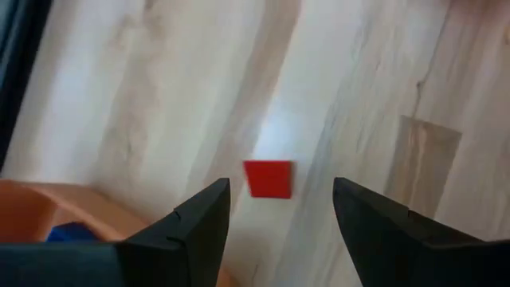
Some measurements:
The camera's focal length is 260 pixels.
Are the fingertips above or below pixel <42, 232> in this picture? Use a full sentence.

The fingertips appear above pixel <42, 232> in the picture.

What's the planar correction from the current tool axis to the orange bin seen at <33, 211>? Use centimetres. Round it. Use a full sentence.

To line the gripper up with the orange bin seen at <33, 211> in its own frame, it should move 19 cm to the left and 6 cm down.

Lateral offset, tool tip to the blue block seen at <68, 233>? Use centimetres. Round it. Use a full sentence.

The left/right gap between the gripper fingers and the blue block seen at <68, 233> measures 15 cm to the left.

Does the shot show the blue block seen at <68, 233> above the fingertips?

No.

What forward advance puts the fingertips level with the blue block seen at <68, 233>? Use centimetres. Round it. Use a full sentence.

Only counting the approach direction, the blue block seen at <68, 233> is forward of the fingertip plane by 6 cm.

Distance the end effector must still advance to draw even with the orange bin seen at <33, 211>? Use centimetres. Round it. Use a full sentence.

Along where the gripper points, the separation between its tips and the orange bin seen at <33, 211> is 8 cm.

